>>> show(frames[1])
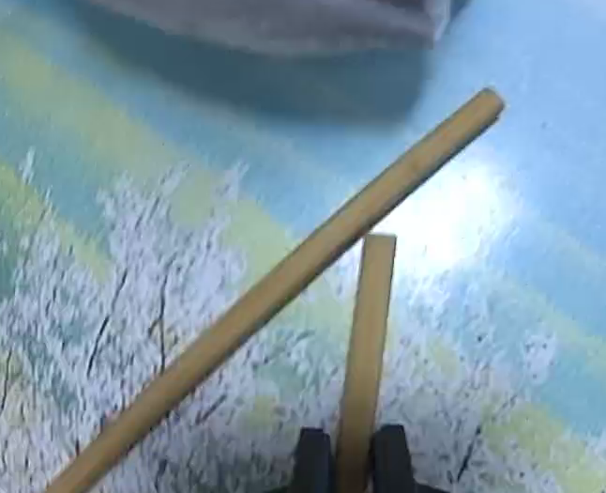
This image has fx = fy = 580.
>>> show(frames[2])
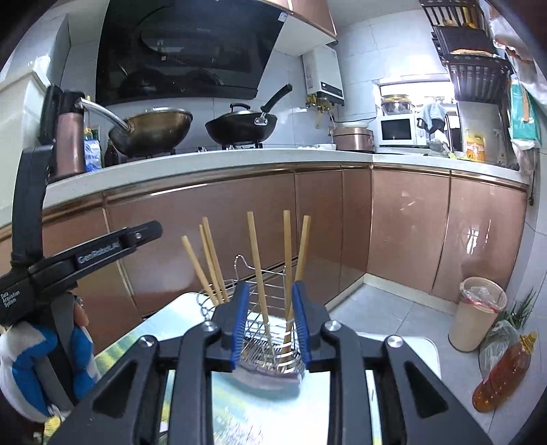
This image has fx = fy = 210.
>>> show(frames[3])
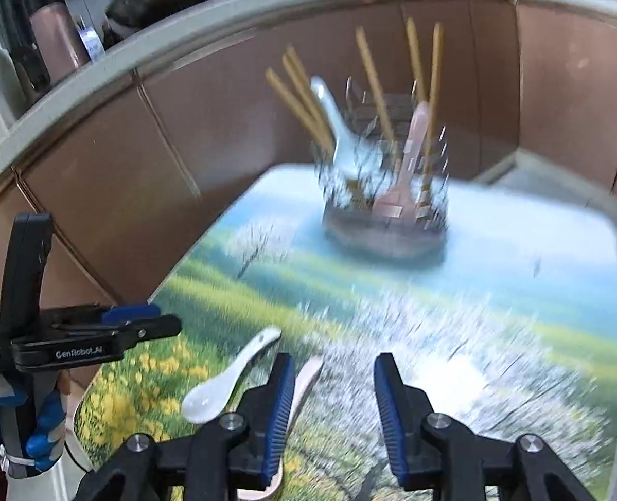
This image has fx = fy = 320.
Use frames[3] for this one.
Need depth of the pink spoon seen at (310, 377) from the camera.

267 mm

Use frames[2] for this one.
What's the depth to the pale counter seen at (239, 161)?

534 mm

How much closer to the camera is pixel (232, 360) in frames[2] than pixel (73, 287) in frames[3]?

418 mm

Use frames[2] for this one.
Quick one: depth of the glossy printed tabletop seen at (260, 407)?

215 mm

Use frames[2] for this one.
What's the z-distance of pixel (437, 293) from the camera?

822 mm

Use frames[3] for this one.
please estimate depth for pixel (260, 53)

478 mm

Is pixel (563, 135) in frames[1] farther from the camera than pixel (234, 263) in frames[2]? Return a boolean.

False

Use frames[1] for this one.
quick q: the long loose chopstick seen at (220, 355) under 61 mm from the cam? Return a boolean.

False

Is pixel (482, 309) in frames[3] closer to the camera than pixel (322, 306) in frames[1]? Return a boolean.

False

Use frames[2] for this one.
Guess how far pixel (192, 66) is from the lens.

719 mm

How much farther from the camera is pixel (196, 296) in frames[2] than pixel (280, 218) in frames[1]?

351 mm

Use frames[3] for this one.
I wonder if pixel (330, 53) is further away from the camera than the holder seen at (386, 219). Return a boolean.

True

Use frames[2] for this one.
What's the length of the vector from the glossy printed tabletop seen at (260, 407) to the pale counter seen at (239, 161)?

541 mm

